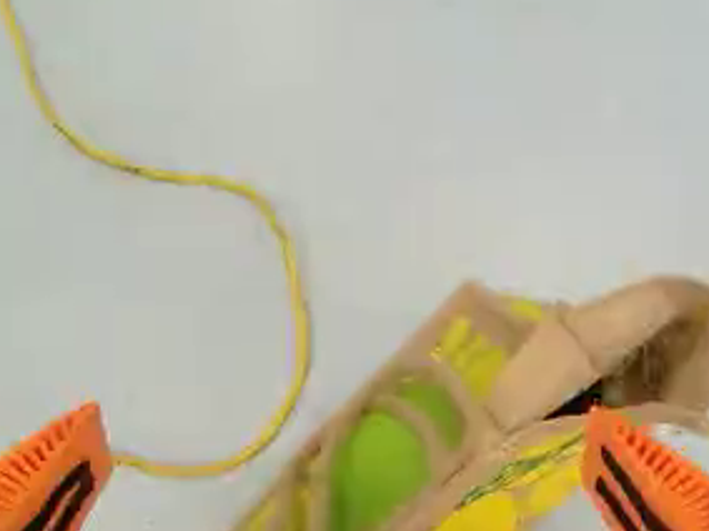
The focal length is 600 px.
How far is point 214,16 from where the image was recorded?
0.77 m

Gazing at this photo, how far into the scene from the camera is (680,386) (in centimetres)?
40.3

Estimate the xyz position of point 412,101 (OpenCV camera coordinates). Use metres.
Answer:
(0.068, -0.190, 0.715)

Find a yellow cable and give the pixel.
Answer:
(299,296)

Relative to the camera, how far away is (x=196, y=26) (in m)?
0.77

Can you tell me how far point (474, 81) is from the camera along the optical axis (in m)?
0.71

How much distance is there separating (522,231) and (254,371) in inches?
13.62

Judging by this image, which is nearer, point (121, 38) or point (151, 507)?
point (151, 507)

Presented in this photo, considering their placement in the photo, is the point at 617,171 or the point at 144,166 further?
the point at 144,166

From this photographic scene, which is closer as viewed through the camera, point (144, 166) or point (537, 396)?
point (537, 396)

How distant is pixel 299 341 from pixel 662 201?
0.43 metres

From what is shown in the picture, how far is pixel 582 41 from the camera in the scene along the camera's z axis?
0.69m

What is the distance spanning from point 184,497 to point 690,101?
72.2 centimetres

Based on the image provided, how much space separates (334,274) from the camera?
702 millimetres

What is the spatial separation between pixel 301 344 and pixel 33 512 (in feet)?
1.84

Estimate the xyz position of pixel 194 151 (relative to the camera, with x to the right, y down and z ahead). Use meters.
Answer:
(-0.198, -0.139, 0.750)

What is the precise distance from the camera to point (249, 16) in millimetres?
765

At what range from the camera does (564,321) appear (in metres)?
0.39
